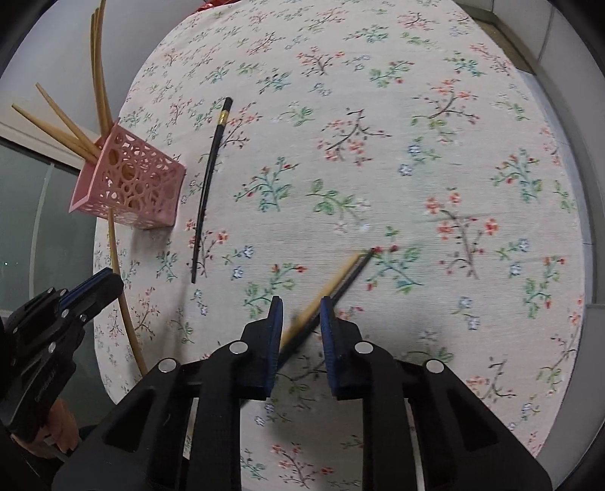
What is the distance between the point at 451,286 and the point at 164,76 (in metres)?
0.521

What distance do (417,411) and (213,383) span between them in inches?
2.67

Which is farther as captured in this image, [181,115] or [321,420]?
[181,115]

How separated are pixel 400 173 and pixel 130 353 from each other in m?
0.341

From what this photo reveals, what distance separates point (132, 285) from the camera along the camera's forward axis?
21.9 cm

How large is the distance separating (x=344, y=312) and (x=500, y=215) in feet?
0.408

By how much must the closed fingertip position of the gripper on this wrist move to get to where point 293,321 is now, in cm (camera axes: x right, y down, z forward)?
(-0.7, 1.3, 2.1)

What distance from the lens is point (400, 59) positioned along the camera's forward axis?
0.153m

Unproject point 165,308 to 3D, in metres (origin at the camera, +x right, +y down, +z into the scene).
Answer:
(-0.134, 0.060, 0.193)

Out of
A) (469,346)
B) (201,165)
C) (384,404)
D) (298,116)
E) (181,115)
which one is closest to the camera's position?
(384,404)

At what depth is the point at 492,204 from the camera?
0.114m

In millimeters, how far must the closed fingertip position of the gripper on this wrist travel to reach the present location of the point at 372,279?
45

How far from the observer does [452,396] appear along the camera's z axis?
5.2cm

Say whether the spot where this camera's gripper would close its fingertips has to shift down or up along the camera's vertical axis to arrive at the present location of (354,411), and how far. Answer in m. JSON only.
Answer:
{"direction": "down", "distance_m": 0.073}

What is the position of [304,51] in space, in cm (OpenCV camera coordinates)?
(0.2, -21.7, 19.1)

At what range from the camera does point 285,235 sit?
0.533 ft

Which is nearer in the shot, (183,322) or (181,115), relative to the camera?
(183,322)

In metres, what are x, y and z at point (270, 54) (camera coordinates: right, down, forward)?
(-0.039, -0.231, 0.207)

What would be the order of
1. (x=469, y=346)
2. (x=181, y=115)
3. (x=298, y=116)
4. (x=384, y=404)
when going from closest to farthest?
1. (x=384, y=404)
2. (x=469, y=346)
3. (x=298, y=116)
4. (x=181, y=115)

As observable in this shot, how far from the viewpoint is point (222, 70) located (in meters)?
0.231

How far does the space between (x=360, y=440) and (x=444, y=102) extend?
0.263m

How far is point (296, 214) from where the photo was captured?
0.532 ft

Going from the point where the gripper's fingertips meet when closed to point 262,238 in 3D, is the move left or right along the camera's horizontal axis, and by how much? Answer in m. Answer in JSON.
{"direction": "left", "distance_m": 0.030}

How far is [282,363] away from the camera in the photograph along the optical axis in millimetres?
147

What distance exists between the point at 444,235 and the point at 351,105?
0.124 metres

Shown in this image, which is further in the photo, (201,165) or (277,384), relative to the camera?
(201,165)

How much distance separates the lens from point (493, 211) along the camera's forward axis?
0.114 meters
